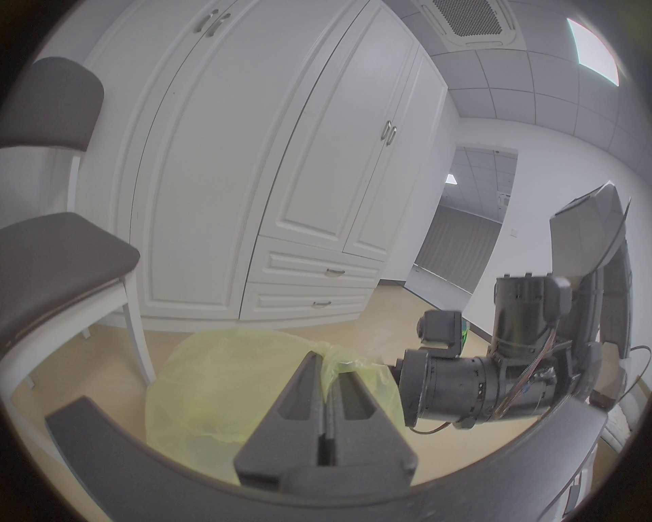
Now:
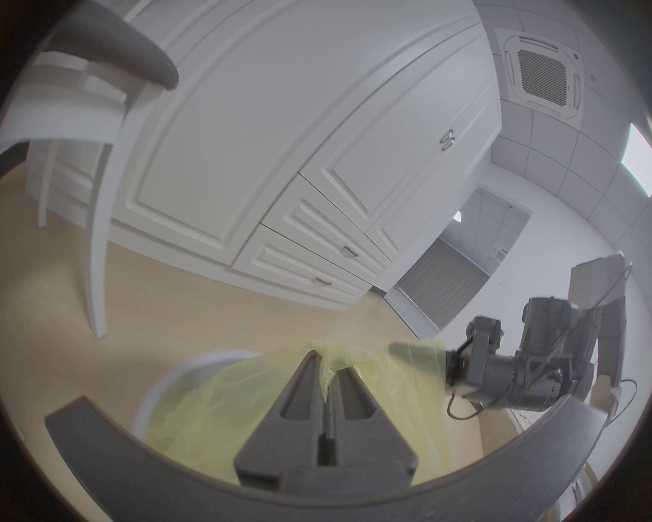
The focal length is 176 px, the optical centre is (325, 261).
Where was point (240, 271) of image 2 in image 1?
[247, 319]
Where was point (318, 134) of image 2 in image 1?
[259, 198]
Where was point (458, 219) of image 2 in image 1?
[453, 182]
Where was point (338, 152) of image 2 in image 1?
[282, 202]
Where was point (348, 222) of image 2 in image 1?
[320, 250]
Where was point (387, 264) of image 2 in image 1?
[380, 265]
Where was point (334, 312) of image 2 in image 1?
[347, 323]
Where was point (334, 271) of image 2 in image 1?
[328, 291]
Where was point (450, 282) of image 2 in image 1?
[469, 245]
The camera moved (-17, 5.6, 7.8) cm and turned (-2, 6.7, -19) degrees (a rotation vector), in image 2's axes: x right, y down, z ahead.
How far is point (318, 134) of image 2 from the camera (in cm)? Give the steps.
Match in image 1: (259, 198)
Lens distortion: too large to triangulate
Estimated depth ~ 41.0 cm
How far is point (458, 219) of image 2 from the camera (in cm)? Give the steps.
Match in image 1: (453, 182)
Lens distortion: too large to triangulate
Estimated depth ~ 423.9 cm
